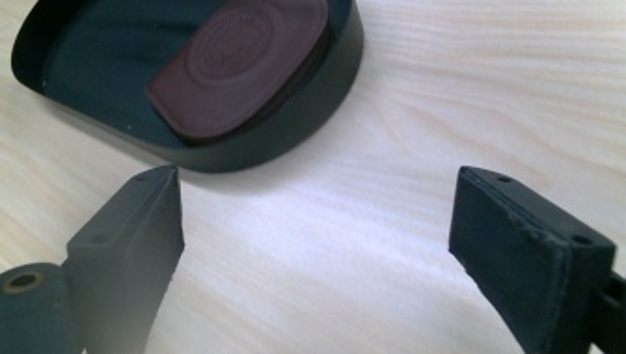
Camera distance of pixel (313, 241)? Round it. around 19 centimetres
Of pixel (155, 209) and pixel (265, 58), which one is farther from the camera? pixel (265, 58)
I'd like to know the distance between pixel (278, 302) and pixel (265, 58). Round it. around 12 centimetres
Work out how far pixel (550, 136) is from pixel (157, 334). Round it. around 19 centimetres
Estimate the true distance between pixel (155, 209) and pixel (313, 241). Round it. around 11 centimetres
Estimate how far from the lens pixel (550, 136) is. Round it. around 17 centimetres
